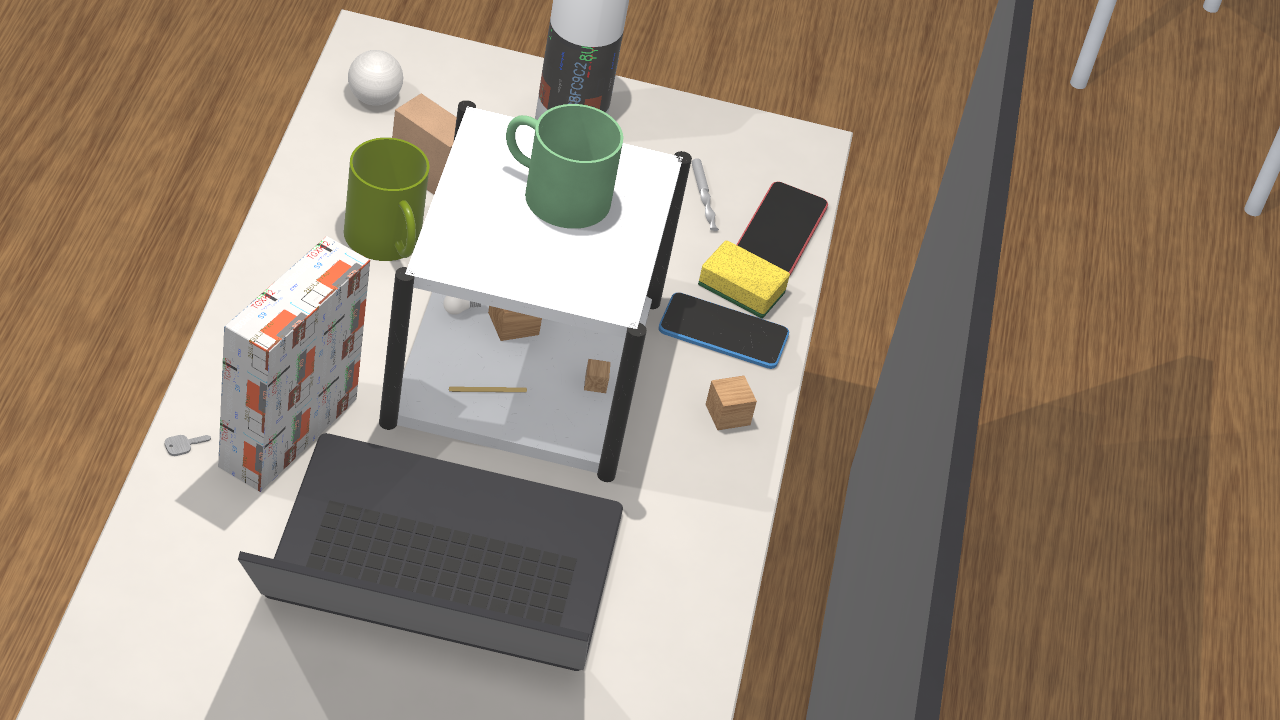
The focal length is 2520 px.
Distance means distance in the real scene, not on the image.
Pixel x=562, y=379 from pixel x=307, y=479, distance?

0.32 m

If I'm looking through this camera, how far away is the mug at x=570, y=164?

2.56 m

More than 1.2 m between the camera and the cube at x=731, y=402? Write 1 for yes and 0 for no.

1

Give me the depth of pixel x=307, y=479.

2.62 m

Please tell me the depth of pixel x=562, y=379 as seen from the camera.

2.77 m

